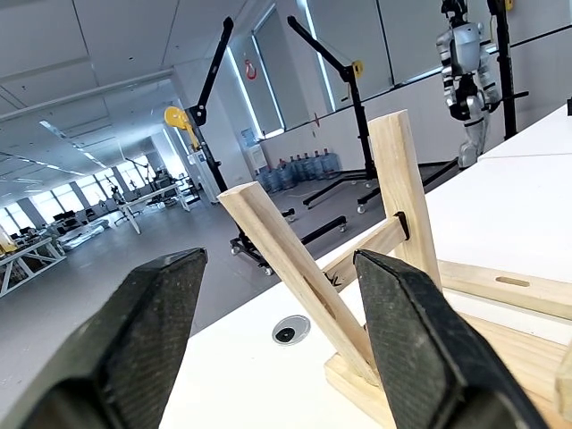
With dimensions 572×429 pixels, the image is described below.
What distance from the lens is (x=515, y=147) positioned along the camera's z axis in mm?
710

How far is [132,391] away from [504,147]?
0.974 m

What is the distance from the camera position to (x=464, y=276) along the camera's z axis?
0.347m

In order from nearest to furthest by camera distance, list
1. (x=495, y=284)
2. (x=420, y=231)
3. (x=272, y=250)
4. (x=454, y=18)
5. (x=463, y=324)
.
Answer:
1. (x=463, y=324)
2. (x=272, y=250)
3. (x=420, y=231)
4. (x=495, y=284)
5. (x=454, y=18)

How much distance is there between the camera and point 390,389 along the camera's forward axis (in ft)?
0.243

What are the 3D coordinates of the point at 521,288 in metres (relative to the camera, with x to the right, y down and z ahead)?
(0.257, 0.059, 0.295)

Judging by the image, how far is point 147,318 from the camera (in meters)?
0.062

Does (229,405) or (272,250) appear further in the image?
(229,405)

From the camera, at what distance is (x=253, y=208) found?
152mm

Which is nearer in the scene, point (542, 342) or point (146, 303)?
point (146, 303)

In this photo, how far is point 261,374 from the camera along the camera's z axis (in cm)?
34.2

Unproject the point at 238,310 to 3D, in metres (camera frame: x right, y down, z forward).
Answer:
(-0.086, 0.139, 0.489)

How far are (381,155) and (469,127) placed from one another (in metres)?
2.035

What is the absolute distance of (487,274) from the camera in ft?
1.088

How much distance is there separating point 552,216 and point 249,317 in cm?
50.3

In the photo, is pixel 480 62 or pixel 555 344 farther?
pixel 480 62

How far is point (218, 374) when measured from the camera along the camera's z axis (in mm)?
370

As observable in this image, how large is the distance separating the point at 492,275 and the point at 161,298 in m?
0.383

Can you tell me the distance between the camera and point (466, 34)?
1.523 m

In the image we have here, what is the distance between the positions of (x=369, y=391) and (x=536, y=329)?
17.9 centimetres

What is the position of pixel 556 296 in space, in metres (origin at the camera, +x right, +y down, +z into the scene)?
(0.271, 0.062, 0.269)

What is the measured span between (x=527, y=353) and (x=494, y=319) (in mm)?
56

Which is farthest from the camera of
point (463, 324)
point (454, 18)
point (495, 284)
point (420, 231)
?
point (454, 18)
